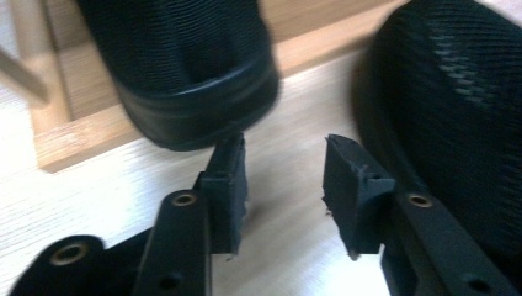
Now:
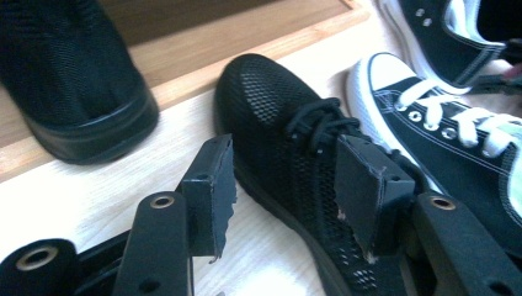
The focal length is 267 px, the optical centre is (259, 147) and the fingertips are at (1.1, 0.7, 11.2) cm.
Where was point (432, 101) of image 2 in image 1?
out of view
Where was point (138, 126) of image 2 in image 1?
[256, 100]
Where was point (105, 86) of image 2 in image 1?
[221, 31]
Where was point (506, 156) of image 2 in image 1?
out of view
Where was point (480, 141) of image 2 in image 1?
out of view
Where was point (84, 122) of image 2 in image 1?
[185, 88]
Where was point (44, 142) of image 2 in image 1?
[132, 114]
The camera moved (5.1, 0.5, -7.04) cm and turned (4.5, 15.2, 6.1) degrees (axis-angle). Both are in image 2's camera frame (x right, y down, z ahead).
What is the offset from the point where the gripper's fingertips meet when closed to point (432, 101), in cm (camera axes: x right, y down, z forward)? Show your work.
Same point in image 1: out of view, so can't triangulate
Depth by eye ~ 25.1 cm
Right of the camera = (x - centre x) * depth / focal length = (432 - 259) * 25.1 / 267 = 16.3 cm
Down from the camera = (y - centre y) * depth / focal length = (101 - 147) * 25.1 / 267 = -4.3 cm
From the fingertips = (right, down, depth) - fingertips = (16.3, -4.3, 25.1) - (1.1, 0.7, 11.2) = (15.2, -5.0, 13.9) cm
If I closed now, would that point be between the fingertips? no
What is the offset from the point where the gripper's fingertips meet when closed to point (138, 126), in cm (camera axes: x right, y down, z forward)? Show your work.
Same point in image 1: (256, 100)
Lens distortion: small
Without the rotation = (256, 100) rotated by (-4.5, -15.2, -6.1) degrees = (180, 124)
Shift in x = 180 - 138 = 42 px
Pixels from centre = 180 - 259 = -79 px
Depth = (focal length * move right - pixels from centre * move ahead) / shift = (267 * 5.1 - (-79) * (-7.04)) / 42 = (1361.7 - 556.16) / 42 = 805.54 / 42 = 19.2 cm
Right of the camera = (x - centre x) * depth / focal length = (138 - 259) * 19.2 / 267 = -8.7 cm
Down from the camera = (y - centre y) * depth / focal length = (126 - 147) * 19.2 / 267 = -1.5 cm
From the fingertips = (right, down, depth) - fingertips = (-8.7, -1.5, 19.2) - (1.1, 0.7, 11.2) = (-9.8, -2.2, 8.0) cm
If I closed now, would that point be between the fingertips? no
